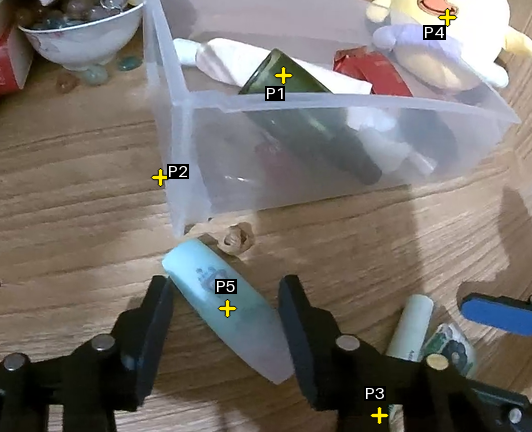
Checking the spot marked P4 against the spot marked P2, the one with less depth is the spot marked P2.
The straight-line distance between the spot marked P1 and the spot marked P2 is 0.085 m.
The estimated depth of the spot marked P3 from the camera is 0.054 m.
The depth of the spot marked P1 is 0.150 m.
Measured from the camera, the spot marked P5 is 0.115 m away.
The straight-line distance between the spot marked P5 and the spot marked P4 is 0.339 m.
